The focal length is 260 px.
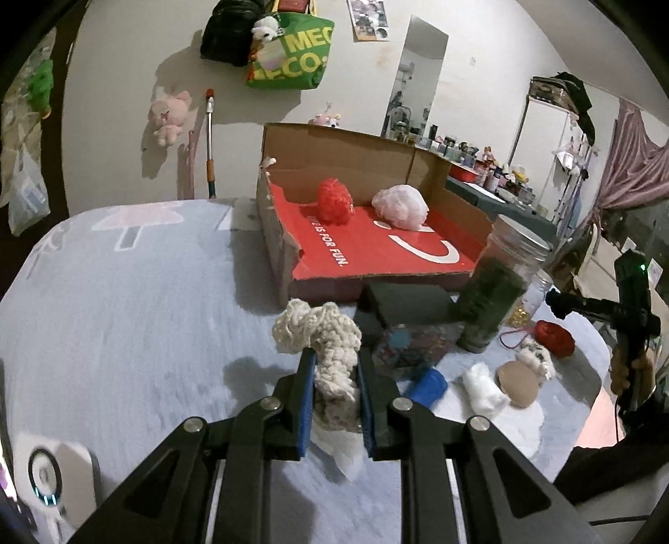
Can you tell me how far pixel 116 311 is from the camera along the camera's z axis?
166 millimetres

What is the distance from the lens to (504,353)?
0.750ft

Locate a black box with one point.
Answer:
(402, 301)

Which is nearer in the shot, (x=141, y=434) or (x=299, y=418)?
(x=299, y=418)

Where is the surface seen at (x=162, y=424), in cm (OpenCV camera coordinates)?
(-10.7, 8.3, 11.6)

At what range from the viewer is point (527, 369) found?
0.200 meters

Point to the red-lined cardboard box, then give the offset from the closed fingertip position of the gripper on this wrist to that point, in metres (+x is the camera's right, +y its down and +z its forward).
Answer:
[376, 251], offset (0.055, -0.085, 0.198)

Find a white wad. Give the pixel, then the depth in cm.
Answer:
(485,389), 16.8 cm

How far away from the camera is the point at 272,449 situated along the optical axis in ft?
0.214

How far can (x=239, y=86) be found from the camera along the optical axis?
2.654 ft

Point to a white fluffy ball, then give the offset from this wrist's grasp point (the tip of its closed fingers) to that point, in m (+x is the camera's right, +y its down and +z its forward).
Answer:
(402, 207), offset (0.109, -0.169, 0.262)

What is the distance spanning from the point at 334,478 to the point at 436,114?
1706 millimetres

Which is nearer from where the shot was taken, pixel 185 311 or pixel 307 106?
pixel 185 311

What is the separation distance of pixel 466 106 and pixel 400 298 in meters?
1.794

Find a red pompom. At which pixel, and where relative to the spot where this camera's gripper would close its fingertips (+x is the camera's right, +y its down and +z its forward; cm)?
[335,201], offset (0.0, -16.0, 21.7)

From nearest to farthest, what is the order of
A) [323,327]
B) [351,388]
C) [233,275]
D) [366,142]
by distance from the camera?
[351,388] → [323,327] → [233,275] → [366,142]

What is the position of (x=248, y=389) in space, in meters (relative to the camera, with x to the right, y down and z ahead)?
(-0.057, 0.065, 0.154)

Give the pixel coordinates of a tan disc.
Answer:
(518, 383)

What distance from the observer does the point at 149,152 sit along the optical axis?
0.828m

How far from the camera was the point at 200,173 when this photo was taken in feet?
3.302

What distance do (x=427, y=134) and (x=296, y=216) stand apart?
137.8cm

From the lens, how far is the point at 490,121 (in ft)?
4.300

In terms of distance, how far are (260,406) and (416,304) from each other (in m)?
0.116
